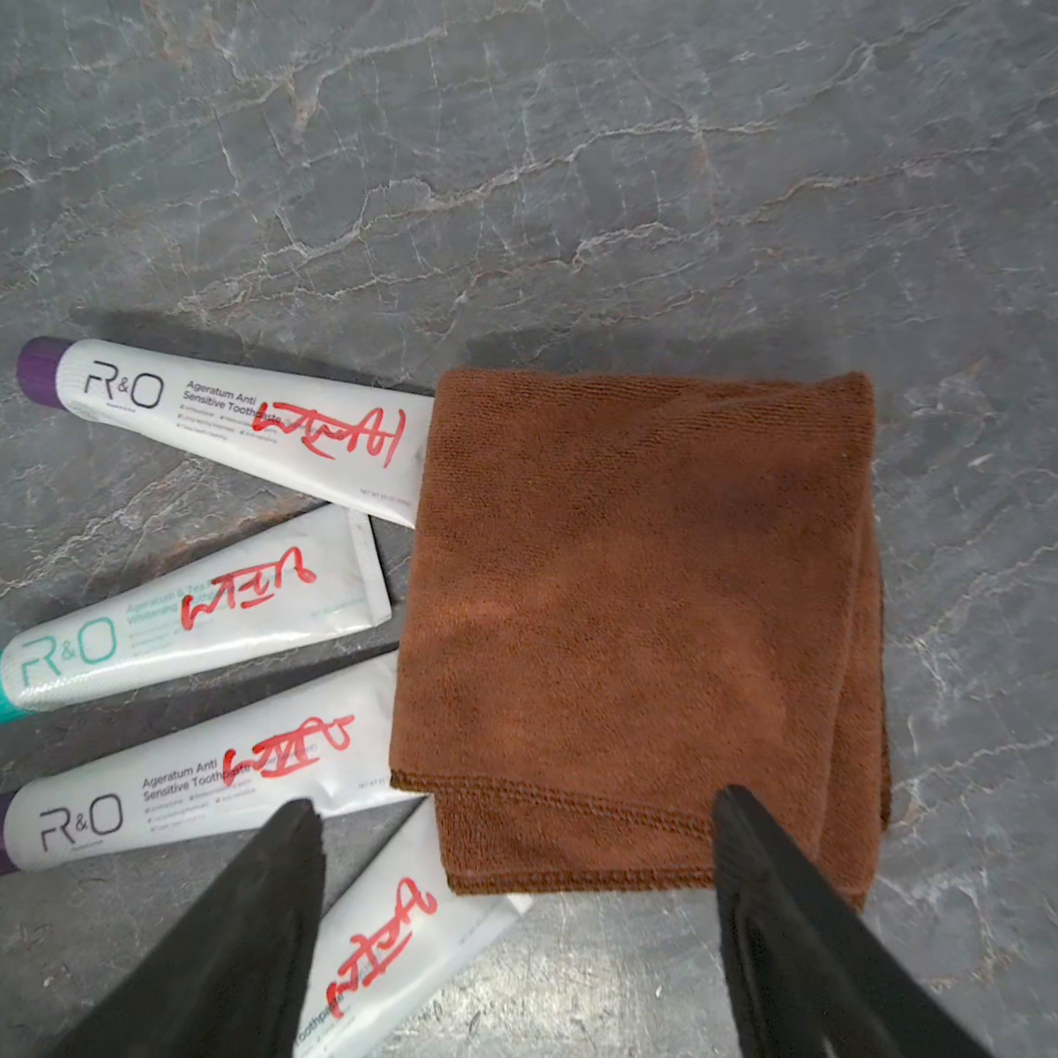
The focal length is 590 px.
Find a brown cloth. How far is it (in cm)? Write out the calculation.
Position in the image: (645, 629)
Opposite edges: (403, 636), (881, 640)
Apparent size = sqrt((881 - 403)^2 + (640 - 636)^2) = 478 px
Physical size ≈ 15.3 cm
Depth = focal length * physical size / apparent size = 590 * 15.3 / 478 = 18.9 cm
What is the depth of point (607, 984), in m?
0.208
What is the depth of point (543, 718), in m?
0.194
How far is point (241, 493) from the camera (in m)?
0.245
